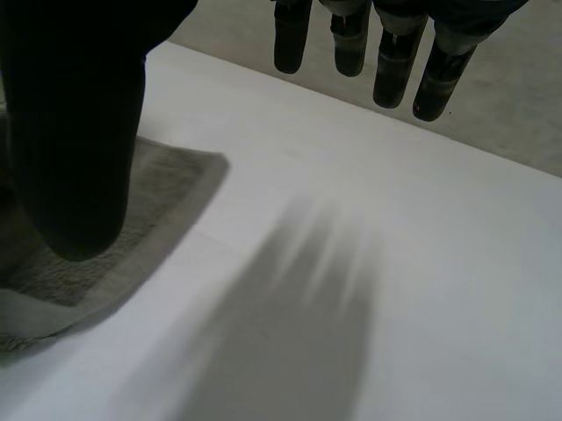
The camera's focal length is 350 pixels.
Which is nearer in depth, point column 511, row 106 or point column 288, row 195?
Between point column 511, row 106 and point column 288, row 195, the one that comes first in depth is point column 288, row 195.
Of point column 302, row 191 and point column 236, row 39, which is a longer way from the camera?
Of the two, point column 302, row 191 and point column 236, row 39, the farther is point column 236, row 39.
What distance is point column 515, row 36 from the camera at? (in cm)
Point column 515, row 36 has a depth from the camera of 56.6 cm.
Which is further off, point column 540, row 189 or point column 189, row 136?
Measured from the camera, the farther of point column 540, row 189 and point column 189, row 136 is point column 540, row 189.
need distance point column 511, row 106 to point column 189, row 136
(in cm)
The actual distance between point column 511, row 106 and point column 189, row 136 is close to 57.1 cm.
